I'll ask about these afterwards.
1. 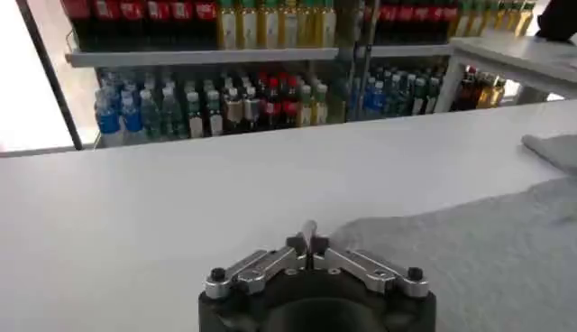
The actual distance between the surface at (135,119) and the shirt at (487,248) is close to one hundred eight centimetres.
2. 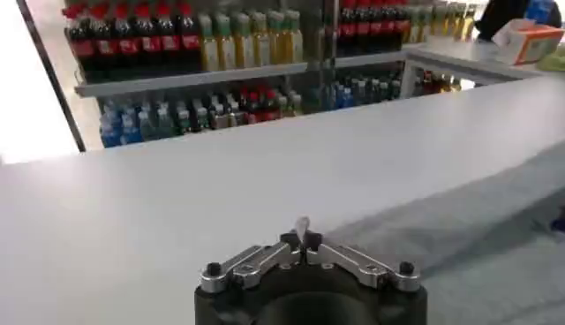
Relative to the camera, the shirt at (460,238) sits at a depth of twenty-six centimetres.
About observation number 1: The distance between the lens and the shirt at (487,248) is twenty-three centimetres.
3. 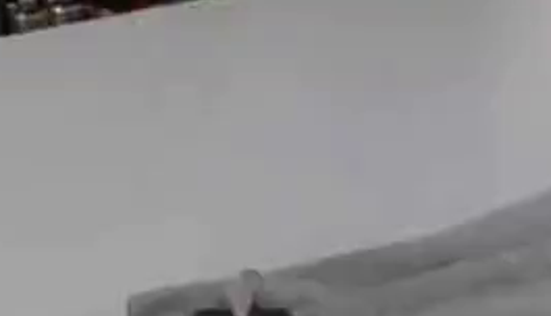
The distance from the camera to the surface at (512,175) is thirty-four centimetres.
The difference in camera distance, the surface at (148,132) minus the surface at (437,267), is nine centimetres.
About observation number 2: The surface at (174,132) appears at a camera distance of one hundred twenty-one centimetres.
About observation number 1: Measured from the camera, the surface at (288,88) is one hundred fifteen centimetres away.
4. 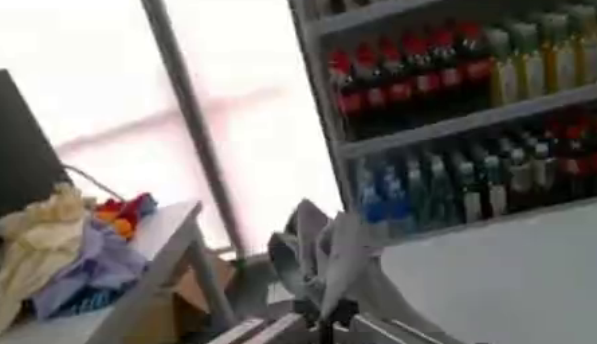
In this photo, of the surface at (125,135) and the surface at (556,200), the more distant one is the surface at (125,135).
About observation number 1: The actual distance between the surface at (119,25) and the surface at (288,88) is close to fifty-eight centimetres.
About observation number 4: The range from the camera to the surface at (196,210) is one hundred two centimetres.
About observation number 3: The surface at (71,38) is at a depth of forty-eight centimetres.
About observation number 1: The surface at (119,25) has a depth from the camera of ninety centimetres.
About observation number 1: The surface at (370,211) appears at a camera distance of twenty-six centimetres.
